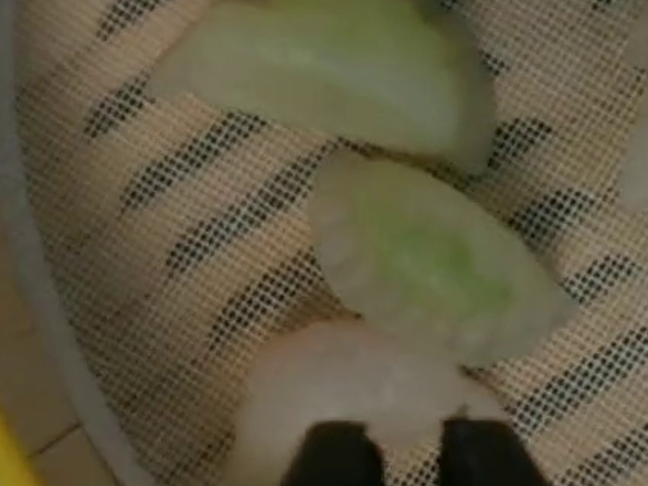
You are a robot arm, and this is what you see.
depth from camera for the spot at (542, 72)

9.1 in.

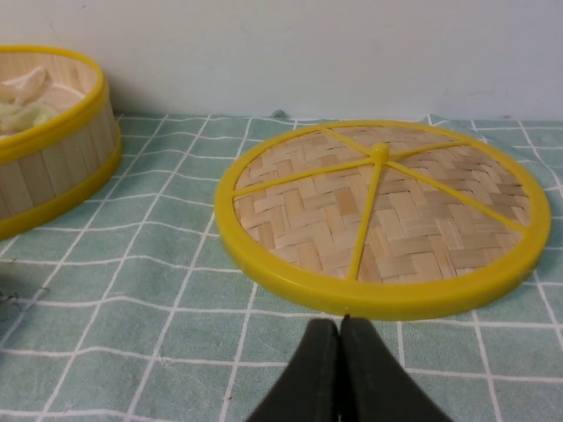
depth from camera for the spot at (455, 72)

20.0 in.

